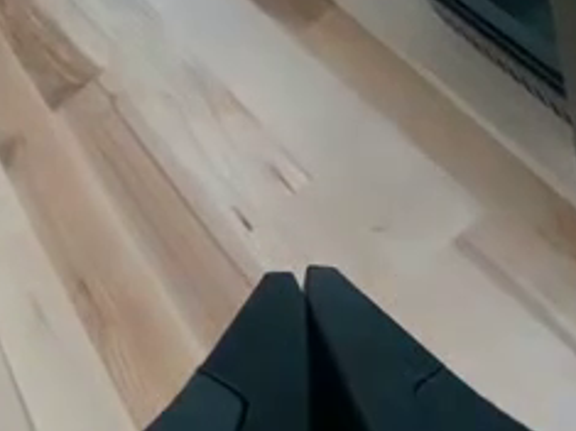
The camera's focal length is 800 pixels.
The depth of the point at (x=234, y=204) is 396 millimeters.
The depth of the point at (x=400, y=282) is 343 millimeters.
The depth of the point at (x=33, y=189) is 458 millimeters.
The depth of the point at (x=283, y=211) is 383 millimeters.
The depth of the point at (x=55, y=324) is 403 millimeters.
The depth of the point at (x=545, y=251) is 326 millimeters.
